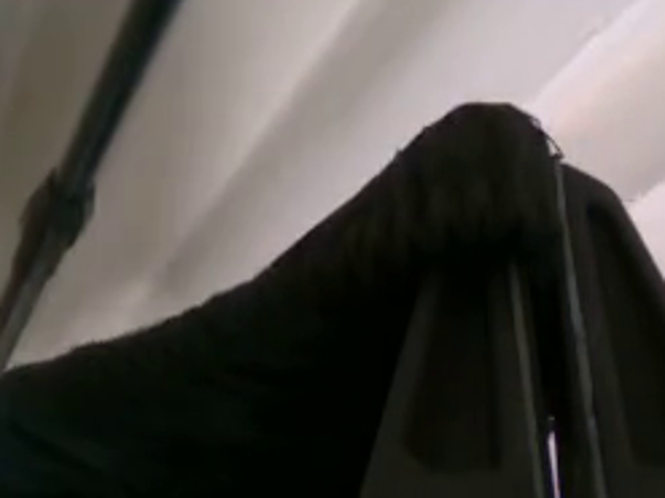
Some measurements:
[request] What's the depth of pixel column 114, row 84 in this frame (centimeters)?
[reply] 42 cm
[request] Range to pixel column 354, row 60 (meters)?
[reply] 0.68 m
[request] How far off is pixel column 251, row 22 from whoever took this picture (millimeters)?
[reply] 636 mm
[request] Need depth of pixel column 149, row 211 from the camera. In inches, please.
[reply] 34 in
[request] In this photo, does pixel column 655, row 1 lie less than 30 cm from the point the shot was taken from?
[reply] no
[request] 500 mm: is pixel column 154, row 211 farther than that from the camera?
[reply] yes
